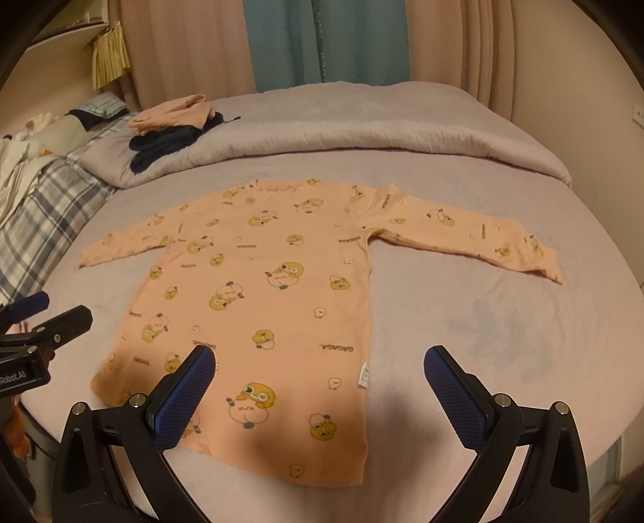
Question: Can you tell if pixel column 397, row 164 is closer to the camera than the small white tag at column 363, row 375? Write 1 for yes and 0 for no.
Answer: 0

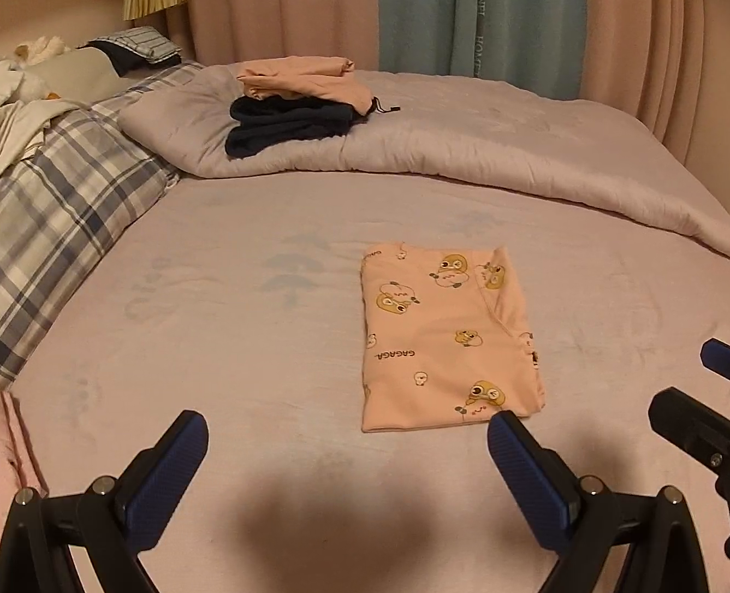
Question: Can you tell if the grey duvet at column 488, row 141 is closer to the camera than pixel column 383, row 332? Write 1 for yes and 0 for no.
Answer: 0

